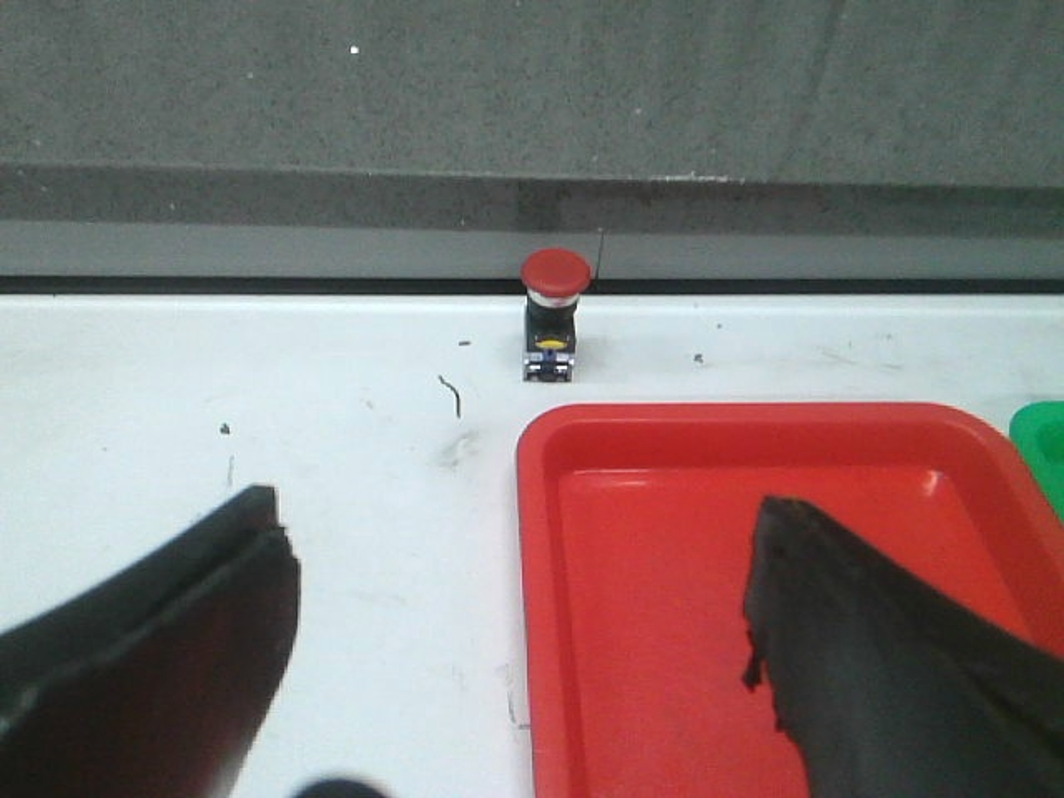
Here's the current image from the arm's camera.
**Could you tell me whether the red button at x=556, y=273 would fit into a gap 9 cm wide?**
yes

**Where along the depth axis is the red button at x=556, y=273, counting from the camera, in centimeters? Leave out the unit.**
44.6

